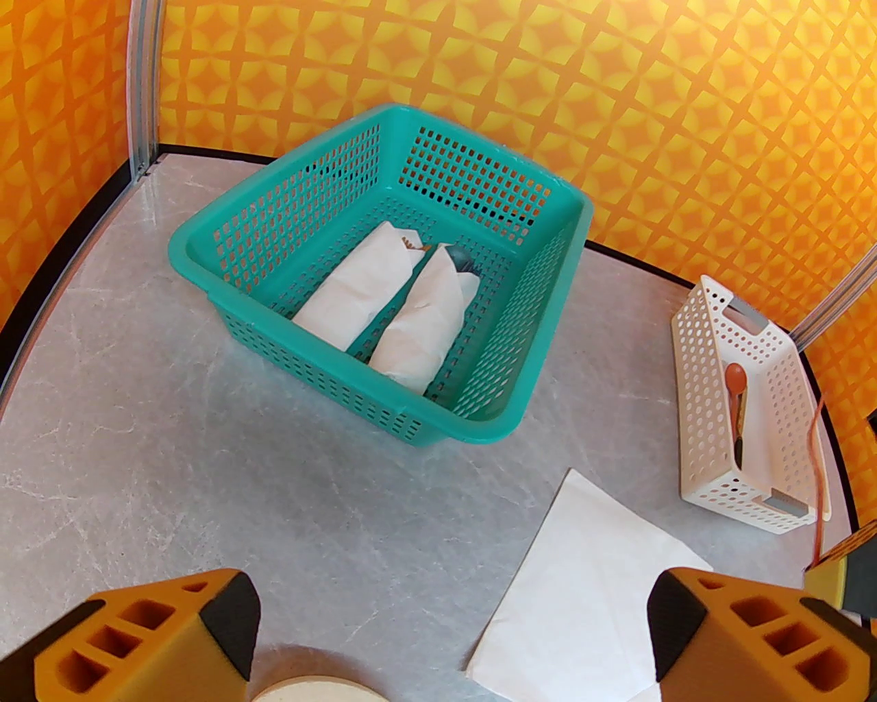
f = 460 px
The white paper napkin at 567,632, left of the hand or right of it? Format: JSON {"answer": "right"}
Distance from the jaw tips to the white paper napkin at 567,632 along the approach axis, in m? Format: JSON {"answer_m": 0.108}
